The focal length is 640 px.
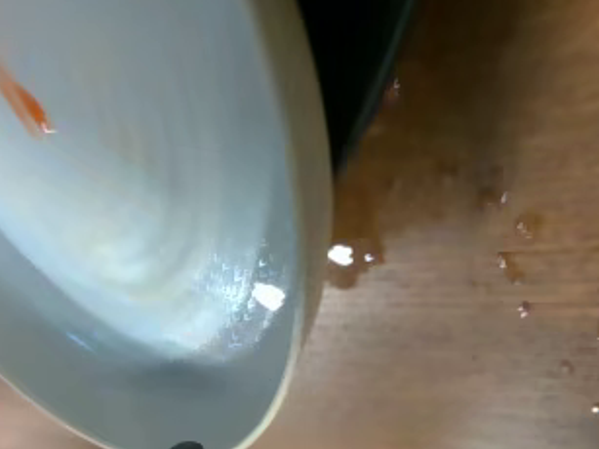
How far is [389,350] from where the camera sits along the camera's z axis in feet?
0.587

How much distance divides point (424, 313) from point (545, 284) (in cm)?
3.7

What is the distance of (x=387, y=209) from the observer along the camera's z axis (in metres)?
0.149

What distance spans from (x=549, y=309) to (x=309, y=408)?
0.109 metres

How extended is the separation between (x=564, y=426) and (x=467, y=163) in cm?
7.9

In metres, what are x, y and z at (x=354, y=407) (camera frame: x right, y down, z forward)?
(0.018, 0.060, 0.206)

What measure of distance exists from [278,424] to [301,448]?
1.3 centimetres

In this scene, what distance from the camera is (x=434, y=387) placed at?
17.7 cm

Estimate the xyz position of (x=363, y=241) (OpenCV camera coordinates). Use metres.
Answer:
(0.017, 0.004, 0.159)

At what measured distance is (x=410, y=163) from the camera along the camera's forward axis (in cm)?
13.8

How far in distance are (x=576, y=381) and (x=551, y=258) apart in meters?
0.037

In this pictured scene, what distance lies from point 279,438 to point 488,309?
12.7cm

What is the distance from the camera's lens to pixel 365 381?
0.634 ft

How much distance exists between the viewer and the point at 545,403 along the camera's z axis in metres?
0.155

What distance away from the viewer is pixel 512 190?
0.126 meters

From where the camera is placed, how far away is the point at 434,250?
0.485 ft

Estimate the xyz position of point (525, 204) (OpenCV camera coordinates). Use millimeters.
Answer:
(47, -4, 126)

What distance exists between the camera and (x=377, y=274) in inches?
6.43
